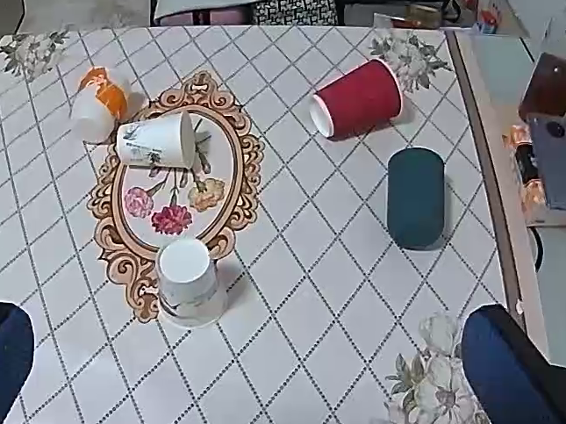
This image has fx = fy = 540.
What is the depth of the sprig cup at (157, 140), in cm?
68.2
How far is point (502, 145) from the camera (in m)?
0.699
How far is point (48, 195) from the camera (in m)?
0.674
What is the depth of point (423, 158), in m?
0.611
